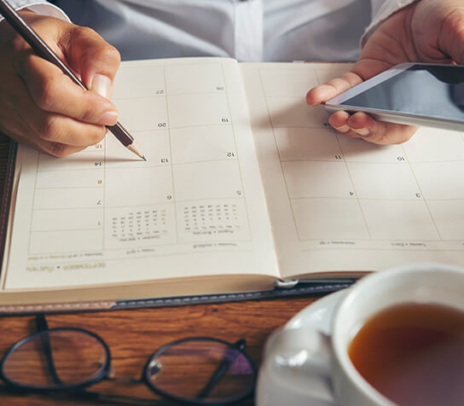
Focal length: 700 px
When the eyeglass lens seen at (201, 371) and the spot at (358, 106) are compared by camera distance, the farther is the spot at (358, 106).
The estimated depth of the eyeglass temple arm seen at (47, 347) from the camera is 32.2 cm.
The distance from the camera to the white saucer seen at (318, 313) is 30.2 cm.
Relative to the camera, the spot at (293, 140) sits at a depth of 41.2 cm.
The z-distance from the camera to the spot at (122, 240) is 35.2 cm.
The estimated depth of the spot at (153, 194) from the camera is 37.2 cm.
